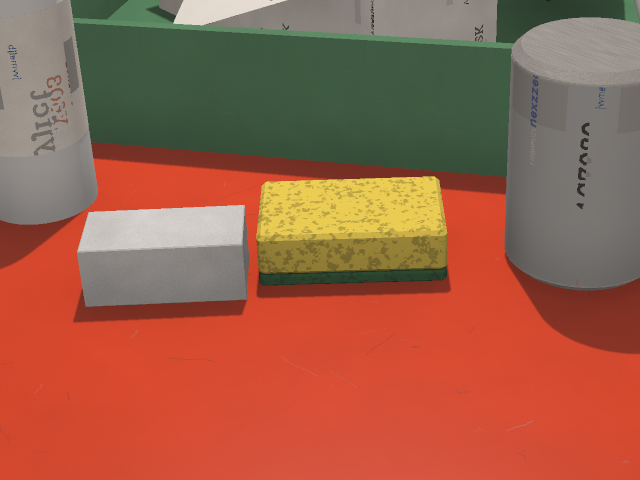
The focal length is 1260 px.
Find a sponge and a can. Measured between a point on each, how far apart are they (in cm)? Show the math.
Sponge: at (351, 231), depth ≈ 59.4 cm
Can: at (575, 154), depth ≈ 55.4 cm
Gap across the image ≈ 10.3 cm
Depth gap = 59.4 - 55.4 = 4.0 cm
Distance = √(gap across the image² + depth gap²) = √(10.3² + 4.0²) = 11.0 cm
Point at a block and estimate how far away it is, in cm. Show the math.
Location: (164, 256)
Edge pixels: (78, 259), (248, 252)
Size in the image = √((248 - 78)² + (259 - 252)²) = 170 px
Actual size ≈ 7.9 cm
Distance = focal length · actual size / size in the image = 1260 · 7.9 / 170 = 58.6 cm
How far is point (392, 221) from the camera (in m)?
0.601
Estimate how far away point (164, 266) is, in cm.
58.6
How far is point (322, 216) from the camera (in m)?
0.608
